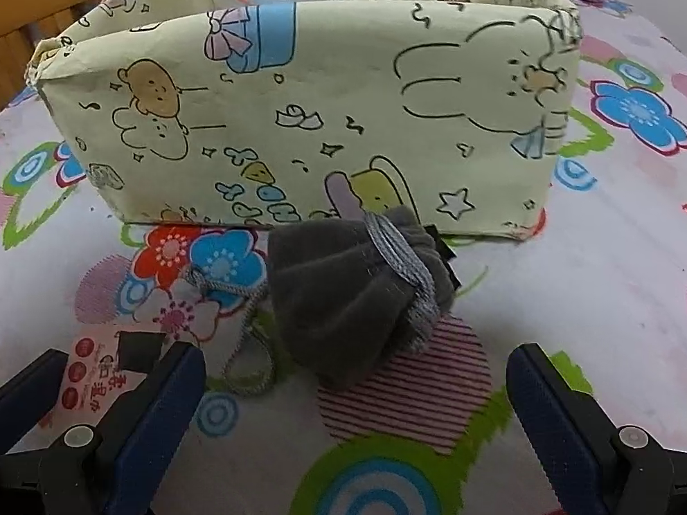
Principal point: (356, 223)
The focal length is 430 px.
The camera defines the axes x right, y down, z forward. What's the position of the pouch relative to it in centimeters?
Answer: (-0.1, 1.7, 12.2)
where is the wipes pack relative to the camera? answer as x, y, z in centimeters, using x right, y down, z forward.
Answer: (-9.5, 5.1, 12.6)
